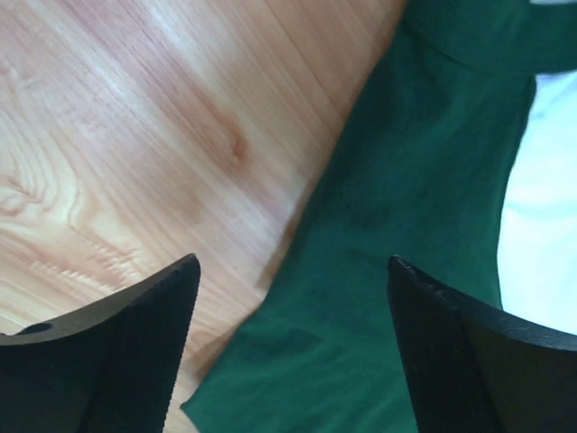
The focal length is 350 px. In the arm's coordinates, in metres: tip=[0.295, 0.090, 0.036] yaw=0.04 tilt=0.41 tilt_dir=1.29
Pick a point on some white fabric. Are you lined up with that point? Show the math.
White fabric: at (537, 239)
Going straight down, the gripper lands at: (285, 235)
Offset right in the image ≈ 0.142 m
Offset up in the image ≈ -0.013 m
Image right, in the arm's axes = (cos(yaw), sin(yaw)) = (cos(0.04), sin(0.04)) = (0.999, 0.040)
Image up, in the arm's axes = (-sin(yaw), cos(yaw)) = (-0.040, 0.999)
Move = offset right × image right + offset up × image up = 0.142 × (0.999, 0.040) + (-0.013) × (-0.040, 0.999) = (0.142, -0.007) m
New position = tip + move = (0.295, 0.090) + (0.142, -0.007) = (0.437, 0.083) m
Length of the move = √(0.142² + (-0.007)²) = 0.142 m
Lined up (within 0.02 m)? 0.142 ≥ 0.02, so no
